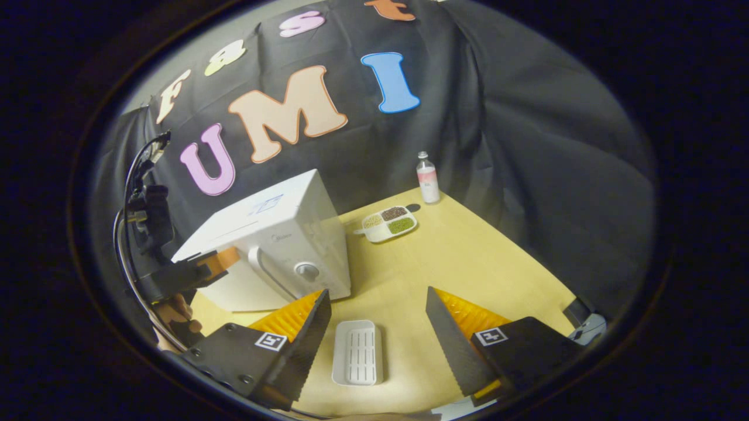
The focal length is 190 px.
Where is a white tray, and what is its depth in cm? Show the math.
Position in the image: (378, 233)
Endpoints: (359, 234), (413, 214)
Apparent size = sqrt((413 - 359)^2 + (234 - 214)^2) = 58 px
Actual size: about 16.5 cm
Distance from the camera = focal length * actual size / apparent size = 190 * 16.5 / 58 = 54.1 cm
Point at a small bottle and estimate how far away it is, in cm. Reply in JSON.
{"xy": [425, 168], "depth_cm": 50.3}
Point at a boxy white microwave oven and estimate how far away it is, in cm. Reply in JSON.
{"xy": [282, 227], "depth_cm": 24.1}
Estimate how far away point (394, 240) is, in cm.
47.8
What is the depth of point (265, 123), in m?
0.460
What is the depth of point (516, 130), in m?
0.471
